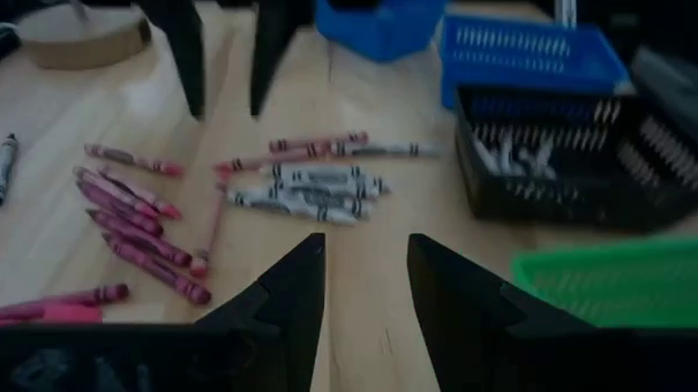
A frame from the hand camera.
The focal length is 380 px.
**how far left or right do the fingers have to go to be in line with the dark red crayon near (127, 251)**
0.140 m left

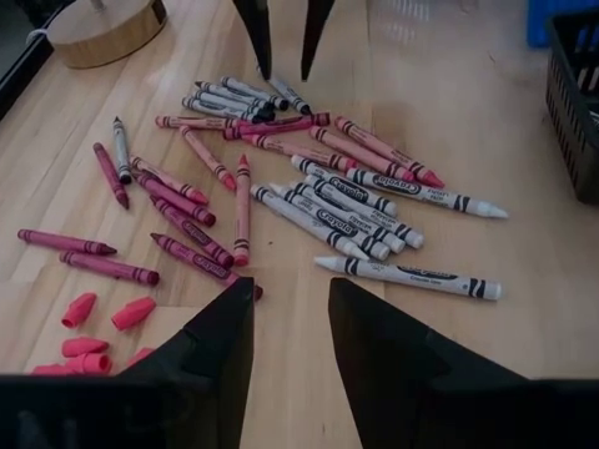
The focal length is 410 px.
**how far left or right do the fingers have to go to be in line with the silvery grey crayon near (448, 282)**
0.084 m right

